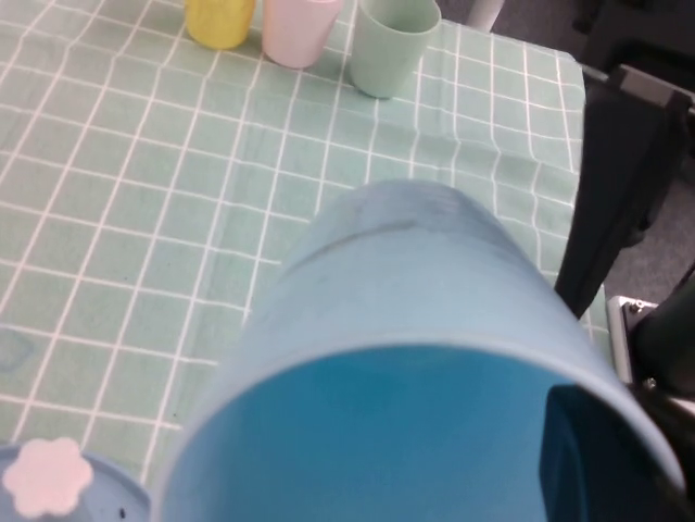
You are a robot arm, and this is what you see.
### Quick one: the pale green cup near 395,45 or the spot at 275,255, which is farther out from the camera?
the pale green cup near 395,45

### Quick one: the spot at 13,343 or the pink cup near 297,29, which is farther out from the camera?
the pink cup near 297,29

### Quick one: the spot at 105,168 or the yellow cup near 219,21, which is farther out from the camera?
the yellow cup near 219,21

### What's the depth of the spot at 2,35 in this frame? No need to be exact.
58 centimeters

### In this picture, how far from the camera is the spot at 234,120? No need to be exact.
59 centimeters

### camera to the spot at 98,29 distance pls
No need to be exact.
61 centimeters

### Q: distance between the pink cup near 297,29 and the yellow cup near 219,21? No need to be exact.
7 centimeters

